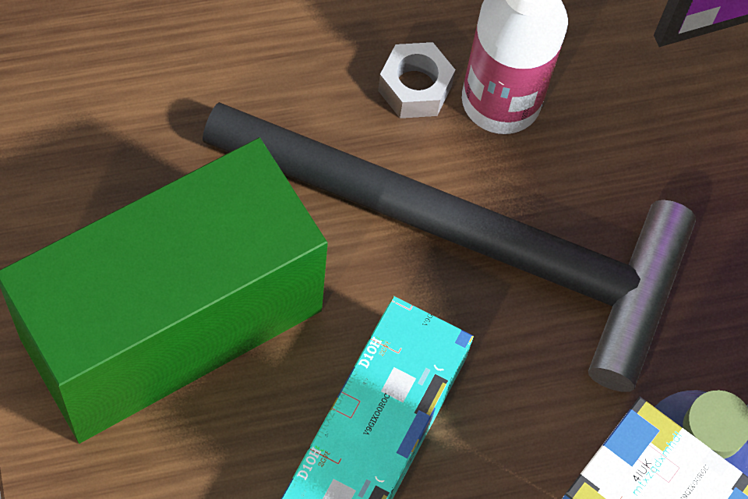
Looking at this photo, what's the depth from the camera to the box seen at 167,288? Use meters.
0.836 m.

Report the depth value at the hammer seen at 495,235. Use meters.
0.940 m.

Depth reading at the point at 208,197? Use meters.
0.857 m.

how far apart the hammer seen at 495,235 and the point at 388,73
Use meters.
0.119 m.

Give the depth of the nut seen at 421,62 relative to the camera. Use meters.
0.996 m.

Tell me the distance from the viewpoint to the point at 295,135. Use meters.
0.959 m.

